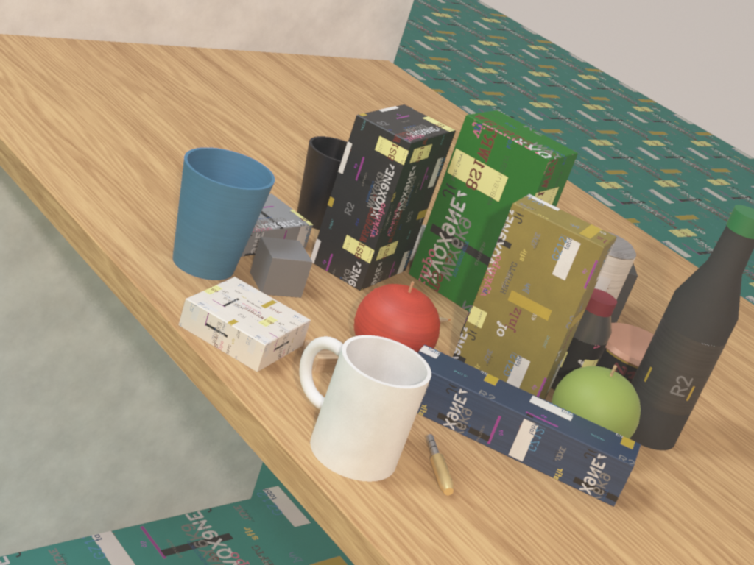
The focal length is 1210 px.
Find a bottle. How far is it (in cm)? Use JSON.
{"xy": [692, 336], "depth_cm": 105.5}
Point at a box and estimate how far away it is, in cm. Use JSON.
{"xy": [526, 428], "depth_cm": 100.2}
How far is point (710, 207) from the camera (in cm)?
495.0
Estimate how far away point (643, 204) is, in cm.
471.4
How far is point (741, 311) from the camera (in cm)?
147.2
